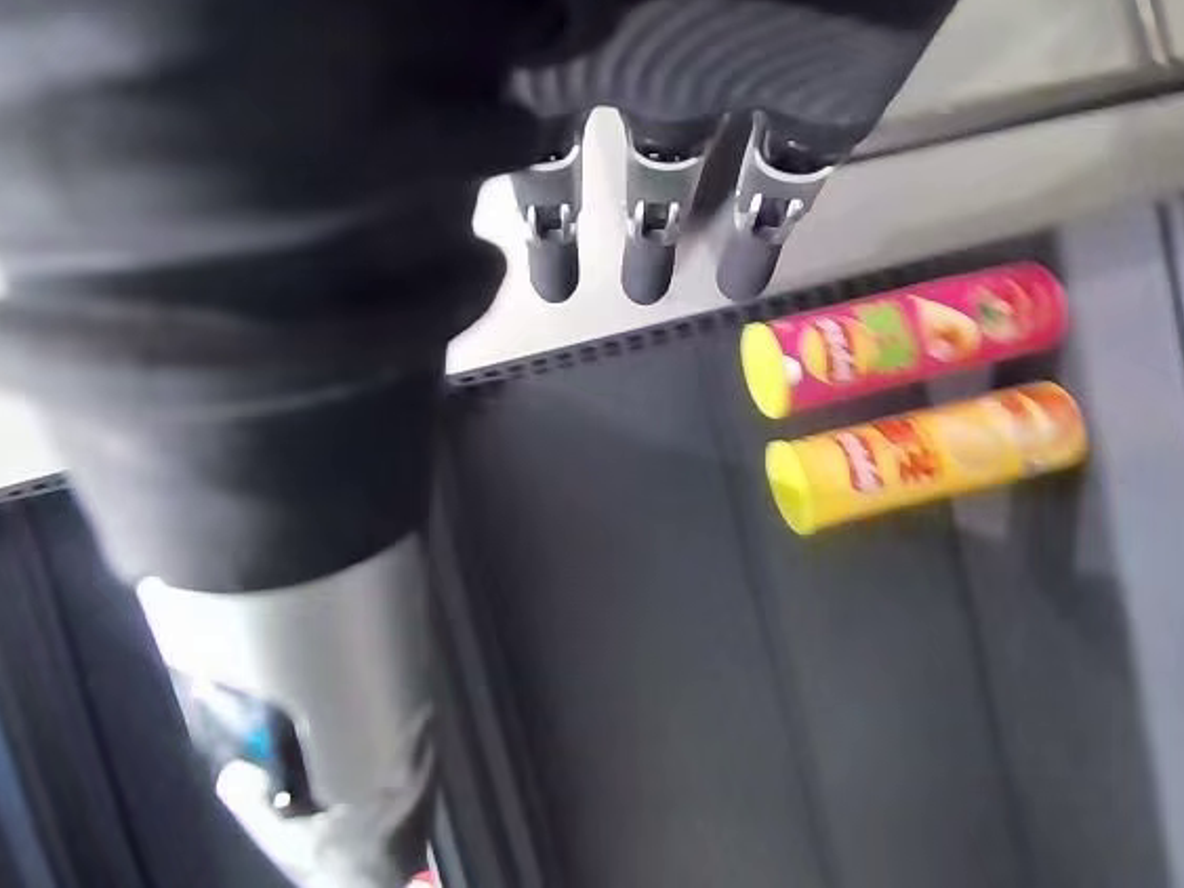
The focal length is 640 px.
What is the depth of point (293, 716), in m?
0.072
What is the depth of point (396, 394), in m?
0.065
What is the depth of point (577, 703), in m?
0.548
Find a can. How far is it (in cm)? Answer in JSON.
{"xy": [880, 455], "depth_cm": 48.8}
